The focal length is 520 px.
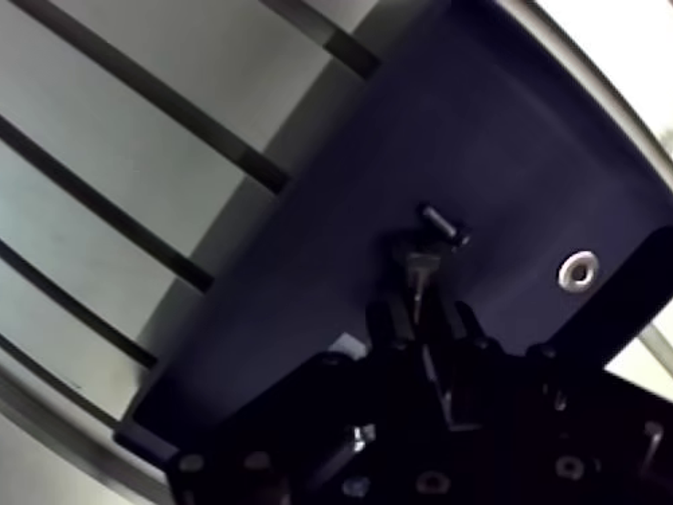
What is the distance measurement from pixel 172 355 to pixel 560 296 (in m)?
0.151

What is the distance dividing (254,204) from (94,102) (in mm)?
71

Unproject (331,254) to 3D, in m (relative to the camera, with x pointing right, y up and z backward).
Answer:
(-0.002, -0.001, -0.177)

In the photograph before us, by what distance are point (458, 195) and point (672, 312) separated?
4.63 inches

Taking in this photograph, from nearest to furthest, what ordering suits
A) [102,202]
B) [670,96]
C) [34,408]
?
1. [670,96]
2. [102,202]
3. [34,408]

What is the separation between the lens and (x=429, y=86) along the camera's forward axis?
0.503ft

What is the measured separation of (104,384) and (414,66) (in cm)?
19.0

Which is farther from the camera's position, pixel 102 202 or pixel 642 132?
pixel 102 202

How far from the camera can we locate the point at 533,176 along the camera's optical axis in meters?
0.165

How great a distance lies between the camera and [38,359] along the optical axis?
0.703 feet

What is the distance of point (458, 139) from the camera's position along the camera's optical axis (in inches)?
6.32

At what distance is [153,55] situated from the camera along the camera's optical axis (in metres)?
0.159

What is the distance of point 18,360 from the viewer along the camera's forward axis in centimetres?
21.8

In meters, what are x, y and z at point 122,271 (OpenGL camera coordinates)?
(-0.085, -0.008, -0.193)

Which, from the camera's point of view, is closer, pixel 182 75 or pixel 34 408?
pixel 182 75

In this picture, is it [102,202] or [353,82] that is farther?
[102,202]

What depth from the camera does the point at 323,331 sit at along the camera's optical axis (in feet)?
0.623

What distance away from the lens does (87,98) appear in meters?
0.165

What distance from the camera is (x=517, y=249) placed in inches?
6.92

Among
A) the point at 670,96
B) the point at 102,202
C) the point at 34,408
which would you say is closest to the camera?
the point at 670,96

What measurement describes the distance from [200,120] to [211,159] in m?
0.014

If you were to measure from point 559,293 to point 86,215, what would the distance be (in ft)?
0.605

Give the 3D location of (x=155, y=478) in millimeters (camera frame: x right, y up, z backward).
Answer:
(-97, -122, -246)
